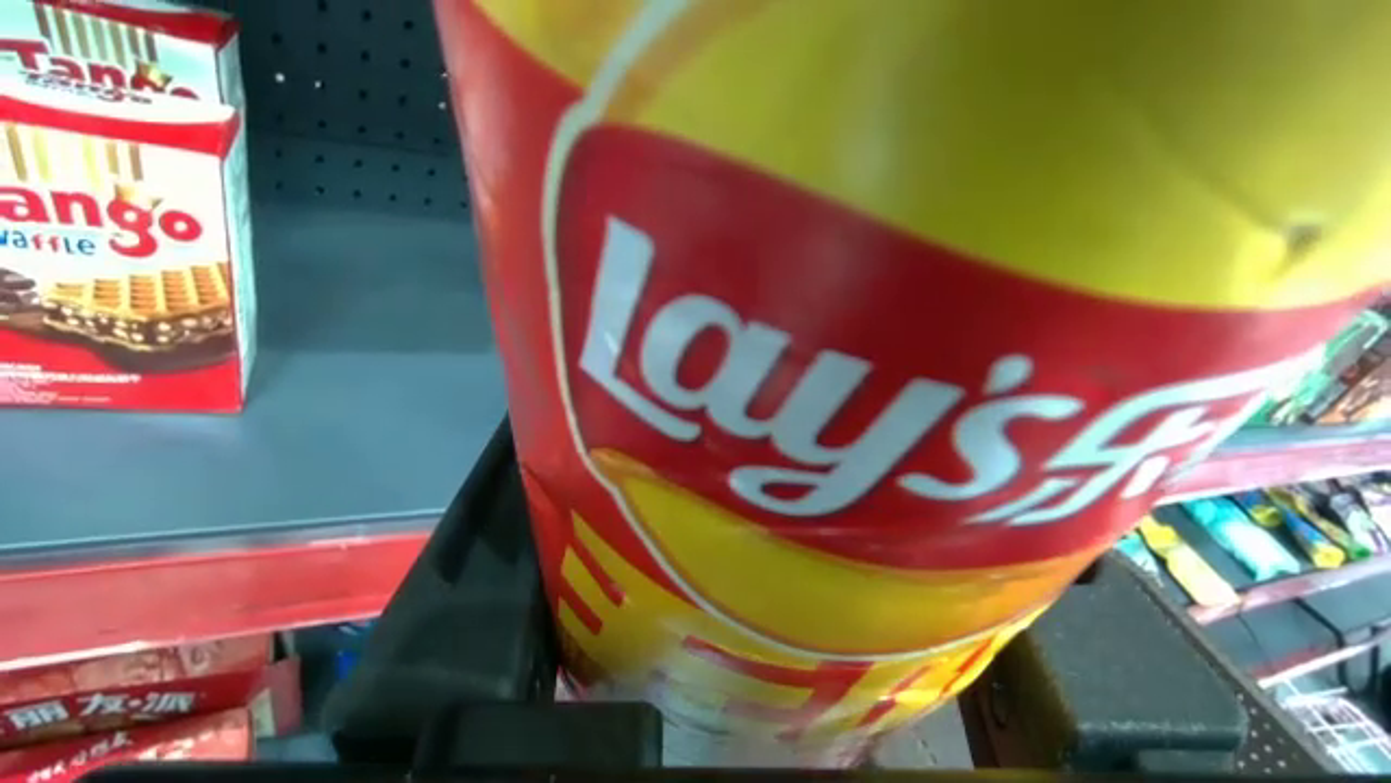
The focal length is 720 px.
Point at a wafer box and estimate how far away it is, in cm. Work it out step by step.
Pixel: (127, 294)
Opposite edges: (127, 88), (127, 407)
Apparent span = 407 − 88 = 319 px
True span ≈ 13.7 cm
Depth = focal length × true span / apparent span = 720 × 13.7 / 319 = 30.9 cm
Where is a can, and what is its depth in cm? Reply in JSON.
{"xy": [924, 249], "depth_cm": 3.9}
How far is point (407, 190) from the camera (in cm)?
50.2
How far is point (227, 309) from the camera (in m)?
0.315
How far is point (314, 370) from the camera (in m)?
0.374
